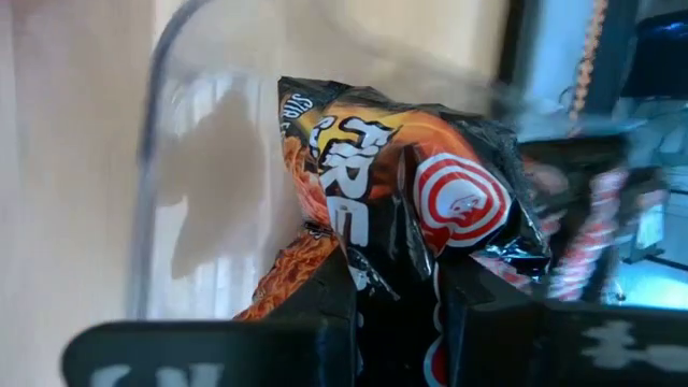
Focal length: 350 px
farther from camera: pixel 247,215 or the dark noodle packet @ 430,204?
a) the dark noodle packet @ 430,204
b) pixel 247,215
b

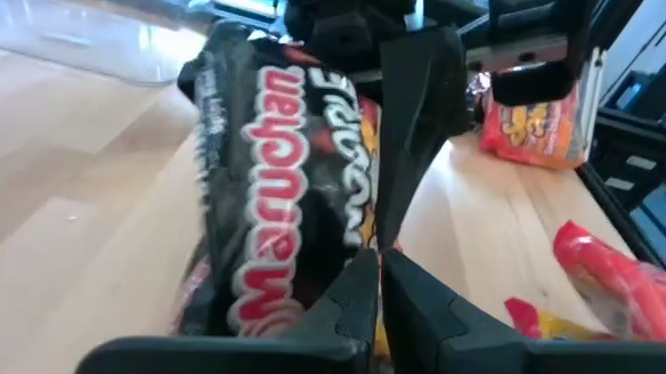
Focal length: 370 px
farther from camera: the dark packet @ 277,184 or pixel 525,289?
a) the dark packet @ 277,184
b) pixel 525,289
b

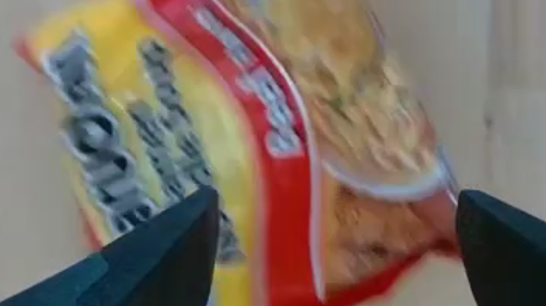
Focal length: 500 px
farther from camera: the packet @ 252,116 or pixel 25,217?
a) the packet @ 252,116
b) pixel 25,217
b

